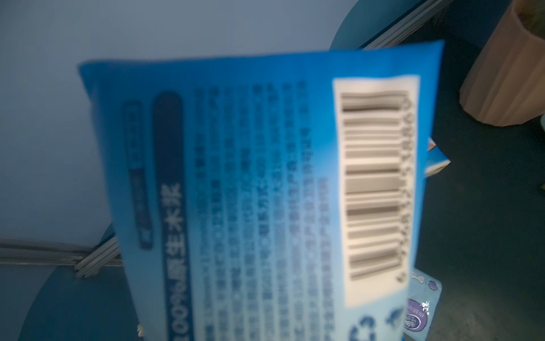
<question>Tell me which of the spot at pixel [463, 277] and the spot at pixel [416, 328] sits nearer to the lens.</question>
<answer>the spot at pixel [416, 328]</answer>
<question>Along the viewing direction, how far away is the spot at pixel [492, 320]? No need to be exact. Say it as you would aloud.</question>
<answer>thirteen inches</answer>
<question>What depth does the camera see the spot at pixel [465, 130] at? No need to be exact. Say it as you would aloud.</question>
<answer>eighteen inches</answer>
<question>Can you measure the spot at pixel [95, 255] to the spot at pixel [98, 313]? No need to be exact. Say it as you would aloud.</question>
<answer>five inches</answer>
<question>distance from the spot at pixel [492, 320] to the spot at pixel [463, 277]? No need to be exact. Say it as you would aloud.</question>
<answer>three inches</answer>
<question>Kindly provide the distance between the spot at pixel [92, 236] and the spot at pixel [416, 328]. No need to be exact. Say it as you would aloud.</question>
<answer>twenty-seven inches</answer>
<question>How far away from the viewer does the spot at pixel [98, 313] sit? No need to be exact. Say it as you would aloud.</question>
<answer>seventeen inches</answer>
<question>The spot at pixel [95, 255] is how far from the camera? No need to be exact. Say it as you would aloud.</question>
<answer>nineteen inches</answer>
